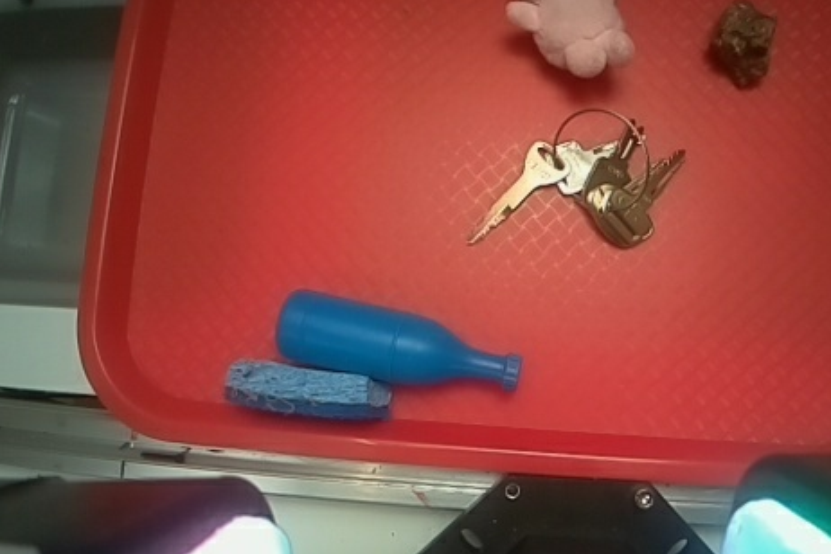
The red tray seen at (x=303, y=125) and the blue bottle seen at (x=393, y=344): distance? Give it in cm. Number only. 13
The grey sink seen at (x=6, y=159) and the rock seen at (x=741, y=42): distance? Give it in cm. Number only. 41
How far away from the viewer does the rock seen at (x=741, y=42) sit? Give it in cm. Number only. 30
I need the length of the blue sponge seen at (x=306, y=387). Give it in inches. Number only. 3
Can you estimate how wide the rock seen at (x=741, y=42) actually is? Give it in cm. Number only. 3
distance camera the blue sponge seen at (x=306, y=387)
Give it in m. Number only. 0.27
